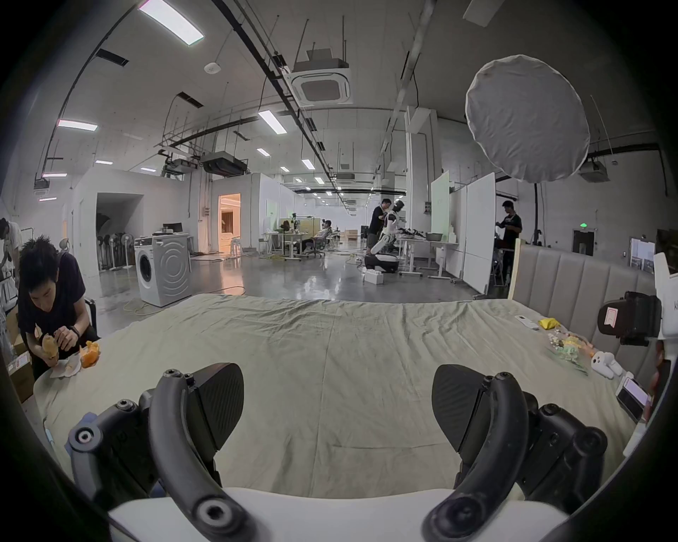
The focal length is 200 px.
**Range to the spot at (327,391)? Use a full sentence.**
The distance from the camera to the spot at (327,391) is 0.410 m.

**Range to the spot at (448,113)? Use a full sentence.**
The distance from the camera to the spot at (448,113) is 4.575 m.

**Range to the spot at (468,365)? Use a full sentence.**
The distance from the camera to the spot at (468,365) is 0.465 m.

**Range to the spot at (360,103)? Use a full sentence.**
The distance from the camera to the spot at (360,103) is 4.769 m.

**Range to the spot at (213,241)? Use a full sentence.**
The distance from the camera to the spot at (213,241) is 6.549 m.

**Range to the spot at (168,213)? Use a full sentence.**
The distance from the camera to the spot at (168,213) is 5.180 m.

